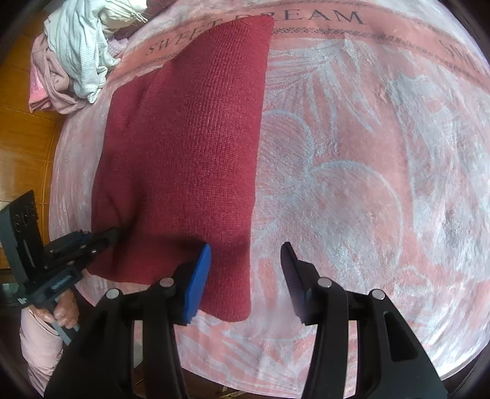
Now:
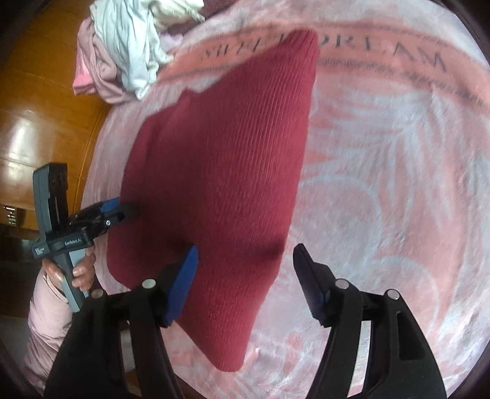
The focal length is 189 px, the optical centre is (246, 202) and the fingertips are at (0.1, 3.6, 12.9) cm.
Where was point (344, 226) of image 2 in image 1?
[279, 147]
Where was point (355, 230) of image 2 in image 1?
[289, 147]
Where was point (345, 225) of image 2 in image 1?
[280, 146]
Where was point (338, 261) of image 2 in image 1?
[281, 177]
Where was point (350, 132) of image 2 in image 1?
[272, 79]
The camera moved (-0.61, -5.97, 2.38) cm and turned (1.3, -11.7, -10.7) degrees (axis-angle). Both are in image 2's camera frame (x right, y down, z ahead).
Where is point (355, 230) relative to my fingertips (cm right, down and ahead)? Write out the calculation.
In image 1: (289, 147)
Lens distortion: too large to triangulate
Depth by eye ≈ 13.8 cm
Right of the camera ≈ 9.2 cm
Down from the camera ≈ 2.3 cm
From the fingertips = (right, down, depth) − fingertips = (9.2, 2.3, 13.8) − (0.1, 3.6, 12.9) = (9.1, -1.3, 0.9) cm
If I closed now, would that point be between the fingertips? no
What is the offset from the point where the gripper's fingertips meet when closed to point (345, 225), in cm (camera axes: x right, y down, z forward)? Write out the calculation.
In image 1: (280, 146)
Lens distortion: too large to triangulate
Depth by eye ≈ 14.3 cm
Right of the camera ≈ 8.4 cm
Down from the camera ≈ 1.9 cm
From the fingertips = (right, down, depth) − fingertips = (8.4, 1.9, 14.3) − (0.1, 3.6, 12.9) = (8.3, -1.7, 1.4) cm
If I closed now, would that point be between the fingertips? no
